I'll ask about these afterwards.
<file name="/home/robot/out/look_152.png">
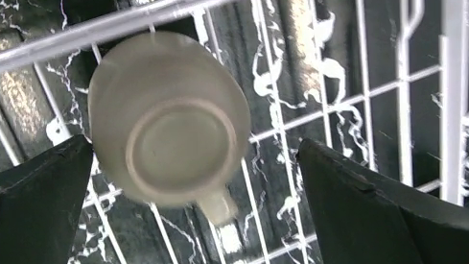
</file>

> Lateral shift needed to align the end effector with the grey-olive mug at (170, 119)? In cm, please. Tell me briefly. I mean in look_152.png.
0.9 centimetres to the left or so.
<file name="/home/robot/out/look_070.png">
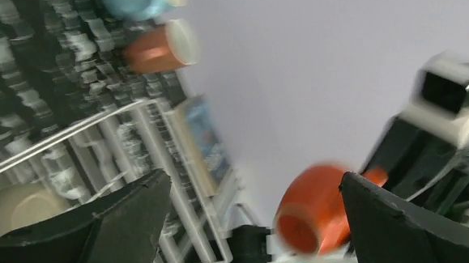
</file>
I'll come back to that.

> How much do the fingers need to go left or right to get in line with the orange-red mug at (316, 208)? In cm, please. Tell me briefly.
That's 3.8 centimetres to the right.
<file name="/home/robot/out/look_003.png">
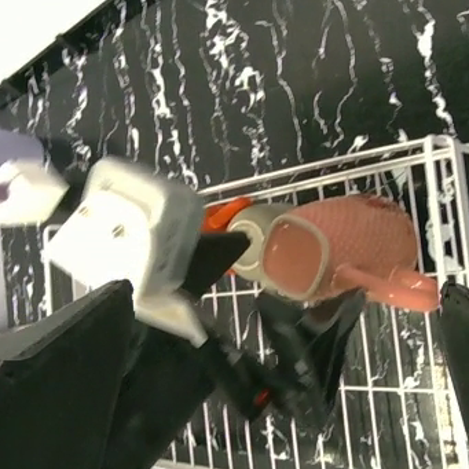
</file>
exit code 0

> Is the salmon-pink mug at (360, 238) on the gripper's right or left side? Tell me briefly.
Right, judging by the image.
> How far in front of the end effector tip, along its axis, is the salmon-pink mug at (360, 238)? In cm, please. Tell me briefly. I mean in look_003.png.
That'd be 13.2 centimetres.
